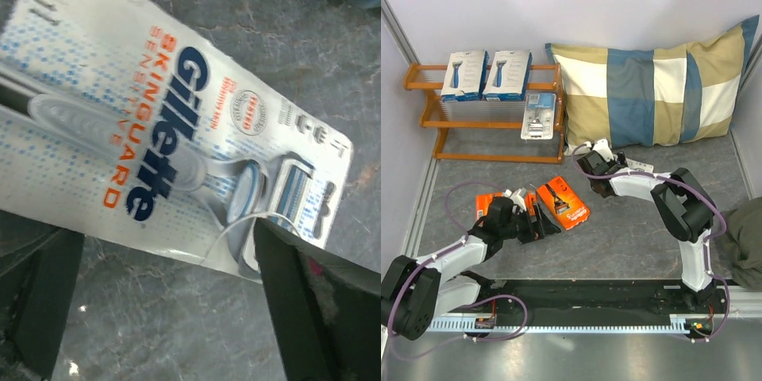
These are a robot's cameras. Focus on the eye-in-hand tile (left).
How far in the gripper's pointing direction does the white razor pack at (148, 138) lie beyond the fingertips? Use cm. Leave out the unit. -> 2.5
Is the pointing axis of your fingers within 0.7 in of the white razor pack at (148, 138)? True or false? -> False.
